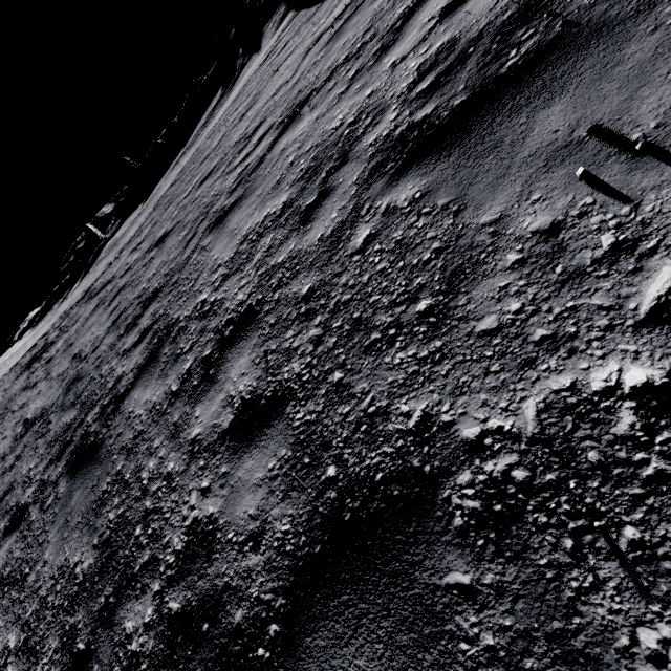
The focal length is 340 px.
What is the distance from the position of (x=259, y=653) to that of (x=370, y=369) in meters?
1.37

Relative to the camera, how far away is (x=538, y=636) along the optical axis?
37.4 inches

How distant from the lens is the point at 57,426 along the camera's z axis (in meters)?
6.79

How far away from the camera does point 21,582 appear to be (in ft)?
13.5

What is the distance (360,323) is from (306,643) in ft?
4.95

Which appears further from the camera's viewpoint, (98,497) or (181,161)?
(181,161)

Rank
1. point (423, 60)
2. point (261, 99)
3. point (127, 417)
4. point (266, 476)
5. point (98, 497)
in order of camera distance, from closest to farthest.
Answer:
point (266, 476)
point (423, 60)
point (98, 497)
point (127, 417)
point (261, 99)

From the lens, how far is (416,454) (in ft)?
4.67

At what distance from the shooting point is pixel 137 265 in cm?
938

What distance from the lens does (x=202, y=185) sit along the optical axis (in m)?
8.41

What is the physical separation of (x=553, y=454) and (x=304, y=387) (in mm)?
1349

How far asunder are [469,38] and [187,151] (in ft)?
103

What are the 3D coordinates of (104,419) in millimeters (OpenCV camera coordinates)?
(-3305, 1207, 4797)

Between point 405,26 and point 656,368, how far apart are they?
14.8 ft

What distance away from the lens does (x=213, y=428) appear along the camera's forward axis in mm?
2631

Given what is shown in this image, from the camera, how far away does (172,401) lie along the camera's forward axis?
3.39m

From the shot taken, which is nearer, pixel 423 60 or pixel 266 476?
pixel 266 476

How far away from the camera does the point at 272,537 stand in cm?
176

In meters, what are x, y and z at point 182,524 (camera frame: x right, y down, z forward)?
(-1.07, 1.33, 2.36)

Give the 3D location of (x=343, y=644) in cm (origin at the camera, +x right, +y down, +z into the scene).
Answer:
(3, 119, 130)

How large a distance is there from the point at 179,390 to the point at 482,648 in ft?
10.3

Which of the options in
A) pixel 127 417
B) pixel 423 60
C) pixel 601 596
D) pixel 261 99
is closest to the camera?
pixel 601 596

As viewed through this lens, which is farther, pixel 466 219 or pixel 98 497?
pixel 98 497
